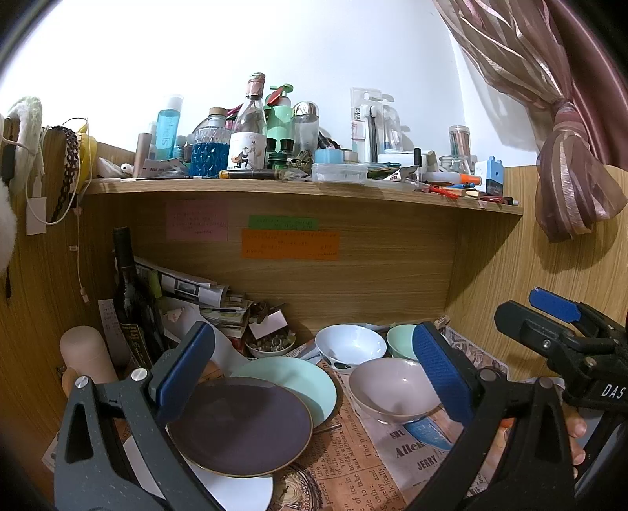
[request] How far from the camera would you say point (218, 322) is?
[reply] 384 mm.
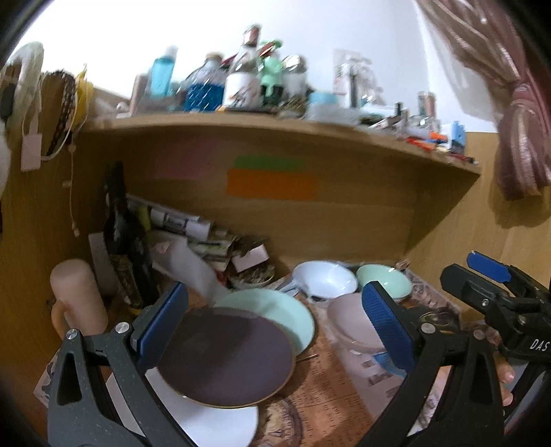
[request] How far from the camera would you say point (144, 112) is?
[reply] 225 mm.
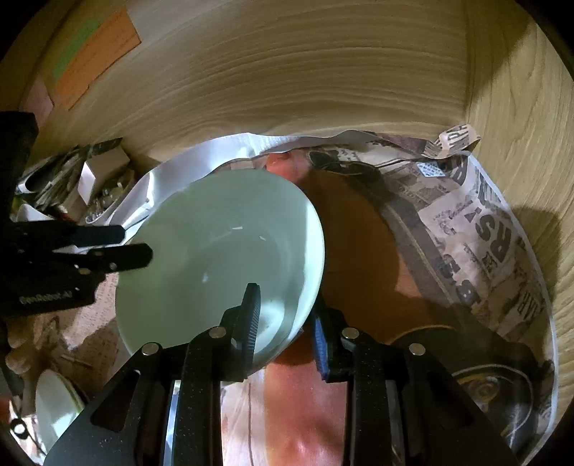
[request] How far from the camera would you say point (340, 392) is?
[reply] 97 mm.
